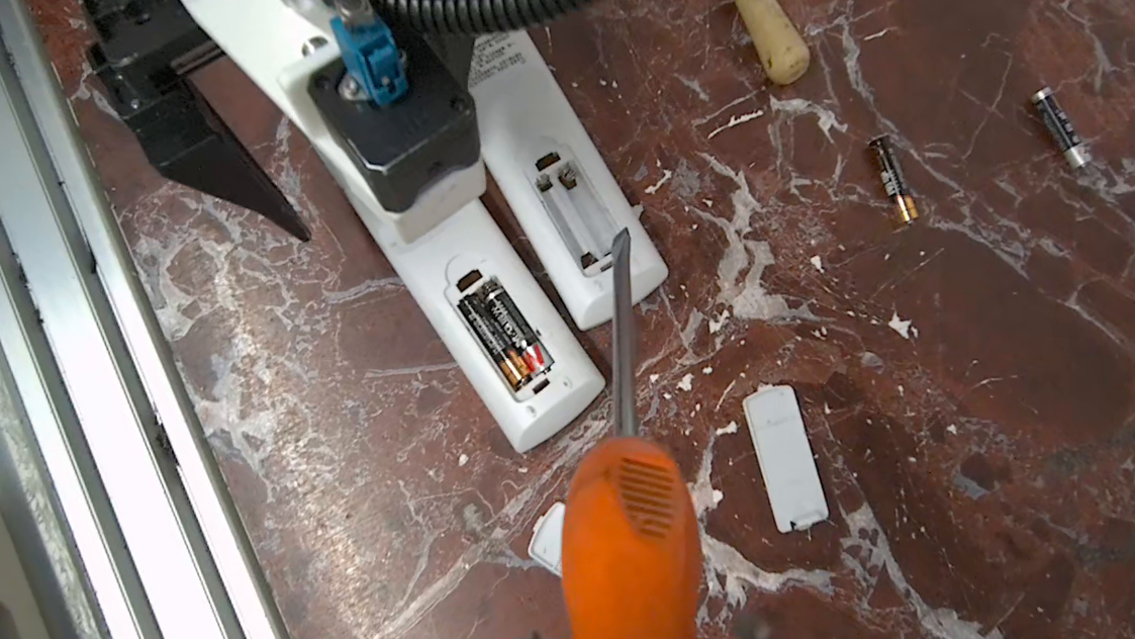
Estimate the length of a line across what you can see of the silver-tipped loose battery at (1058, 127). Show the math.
True size ≈ 4.4 cm
Endpoints: (1038, 91), (1082, 167)
Apparent size = √((1082 − 1038)² + (167 − 91)²) = 88 px
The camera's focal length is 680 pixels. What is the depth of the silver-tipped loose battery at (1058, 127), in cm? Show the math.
Depth = focal length × true size ÷ apparent size = 680 × 4.4 ÷ 88 = 34.0 cm
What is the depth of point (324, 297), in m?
0.325
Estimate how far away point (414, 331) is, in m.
0.325
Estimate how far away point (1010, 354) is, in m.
0.341
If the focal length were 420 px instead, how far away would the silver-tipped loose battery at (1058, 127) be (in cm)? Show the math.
Depth = focal length × true size ÷ apparent size = 420 × 4.4 ÷ 88 = 21.0 cm
